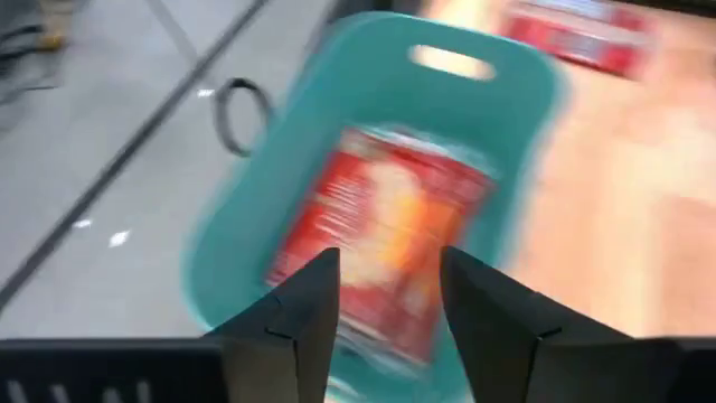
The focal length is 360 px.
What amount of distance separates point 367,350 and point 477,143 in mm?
218

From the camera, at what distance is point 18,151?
4.982 feet

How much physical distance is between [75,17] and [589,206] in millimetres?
2561

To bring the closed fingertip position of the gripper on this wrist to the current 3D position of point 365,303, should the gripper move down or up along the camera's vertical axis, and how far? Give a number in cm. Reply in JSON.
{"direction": "down", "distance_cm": 5.9}

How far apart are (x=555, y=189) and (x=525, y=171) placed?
0.093 metres

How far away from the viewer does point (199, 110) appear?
155.9 centimetres

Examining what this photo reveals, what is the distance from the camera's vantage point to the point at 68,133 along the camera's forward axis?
154.5 centimetres

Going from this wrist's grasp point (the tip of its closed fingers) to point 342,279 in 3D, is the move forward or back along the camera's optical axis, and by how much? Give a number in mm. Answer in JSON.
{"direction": "forward", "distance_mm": 177}

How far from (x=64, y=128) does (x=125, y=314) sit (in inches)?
37.60

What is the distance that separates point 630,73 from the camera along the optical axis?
0.401m

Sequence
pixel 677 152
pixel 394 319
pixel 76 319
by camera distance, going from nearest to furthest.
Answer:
1. pixel 394 319
2. pixel 677 152
3. pixel 76 319

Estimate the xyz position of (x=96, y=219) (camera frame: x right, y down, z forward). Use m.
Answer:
(-0.988, 0.054, 1.342)

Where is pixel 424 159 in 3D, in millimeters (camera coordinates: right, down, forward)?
(57, -41, 324)

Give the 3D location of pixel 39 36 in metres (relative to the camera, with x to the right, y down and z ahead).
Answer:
(-1.649, -0.868, 1.845)

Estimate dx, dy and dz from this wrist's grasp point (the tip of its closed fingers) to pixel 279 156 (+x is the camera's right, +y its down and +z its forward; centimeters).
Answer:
(-7.1, -5.6, 16.0)

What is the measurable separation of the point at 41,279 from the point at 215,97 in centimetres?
93.3

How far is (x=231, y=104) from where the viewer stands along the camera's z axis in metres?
1.562

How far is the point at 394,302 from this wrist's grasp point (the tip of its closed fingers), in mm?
184

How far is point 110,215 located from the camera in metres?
1.349

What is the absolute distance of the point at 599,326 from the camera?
0.061 metres

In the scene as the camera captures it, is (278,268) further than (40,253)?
No

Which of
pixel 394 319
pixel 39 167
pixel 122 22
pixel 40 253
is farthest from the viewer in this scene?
pixel 122 22

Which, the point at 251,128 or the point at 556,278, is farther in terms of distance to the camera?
the point at 251,128

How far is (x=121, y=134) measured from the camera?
1521 mm

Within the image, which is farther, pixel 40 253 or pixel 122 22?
pixel 122 22

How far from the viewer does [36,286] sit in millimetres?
1239

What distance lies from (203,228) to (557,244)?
0.948ft
